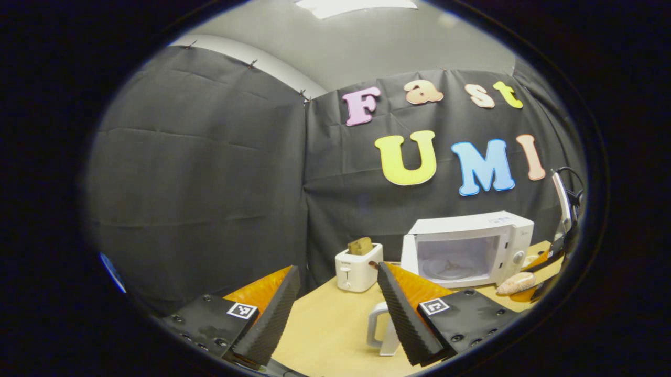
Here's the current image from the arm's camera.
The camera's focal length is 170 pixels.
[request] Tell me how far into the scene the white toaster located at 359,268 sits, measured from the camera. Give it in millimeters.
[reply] Looks like 531 millimeters.
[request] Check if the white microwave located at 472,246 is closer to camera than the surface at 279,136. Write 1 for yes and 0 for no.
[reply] 1
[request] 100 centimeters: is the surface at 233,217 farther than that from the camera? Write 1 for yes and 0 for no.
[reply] 0
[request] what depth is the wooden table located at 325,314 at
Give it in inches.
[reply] Its depth is about 15.9 inches.
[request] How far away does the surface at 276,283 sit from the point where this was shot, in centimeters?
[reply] Roughly 10.1 centimeters.
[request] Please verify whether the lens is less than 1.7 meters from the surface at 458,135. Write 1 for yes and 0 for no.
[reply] 1
